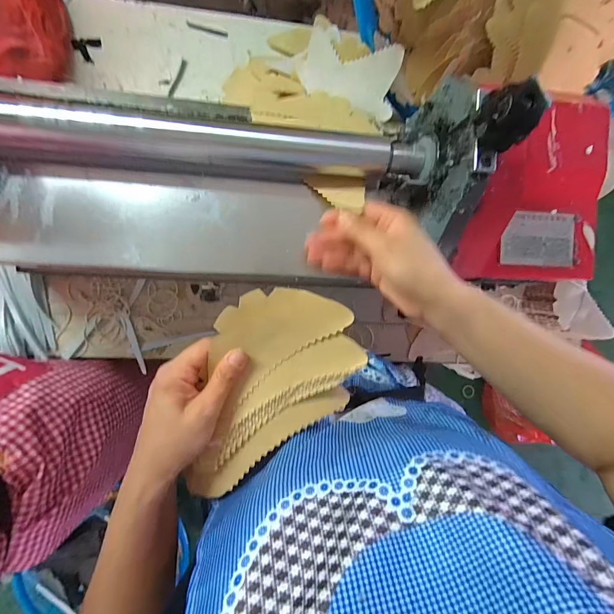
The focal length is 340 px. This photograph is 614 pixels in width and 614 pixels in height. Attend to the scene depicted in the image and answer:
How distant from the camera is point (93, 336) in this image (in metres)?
0.519

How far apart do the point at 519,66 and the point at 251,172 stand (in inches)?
16.75

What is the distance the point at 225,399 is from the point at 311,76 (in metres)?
0.454

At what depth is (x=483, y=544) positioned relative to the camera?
0.162 metres

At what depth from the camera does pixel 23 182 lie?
1.058 feet

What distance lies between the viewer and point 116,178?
0.337m

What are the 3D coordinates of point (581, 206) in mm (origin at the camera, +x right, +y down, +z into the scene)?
(329, -120, 404)

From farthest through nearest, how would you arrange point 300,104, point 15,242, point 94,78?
point 94,78
point 300,104
point 15,242

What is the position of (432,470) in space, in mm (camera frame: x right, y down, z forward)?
(75, 99, 203)

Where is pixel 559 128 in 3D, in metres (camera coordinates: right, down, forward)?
(0.288, -0.203, 0.385)

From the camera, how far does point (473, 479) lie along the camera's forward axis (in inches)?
7.94

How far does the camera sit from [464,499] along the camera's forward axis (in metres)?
0.180

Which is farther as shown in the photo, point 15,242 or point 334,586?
point 15,242

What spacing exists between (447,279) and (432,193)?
119mm

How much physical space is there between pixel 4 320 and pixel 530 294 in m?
0.832

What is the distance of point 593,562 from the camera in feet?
0.514

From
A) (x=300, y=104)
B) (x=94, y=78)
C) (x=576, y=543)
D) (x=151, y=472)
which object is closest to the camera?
(x=576, y=543)

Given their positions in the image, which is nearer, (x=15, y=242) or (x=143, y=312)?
(x=15, y=242)

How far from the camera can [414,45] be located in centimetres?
47.3

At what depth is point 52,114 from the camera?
28.8cm

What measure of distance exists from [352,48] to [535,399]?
0.480m

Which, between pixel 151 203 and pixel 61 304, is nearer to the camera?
pixel 151 203

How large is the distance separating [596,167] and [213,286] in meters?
0.478
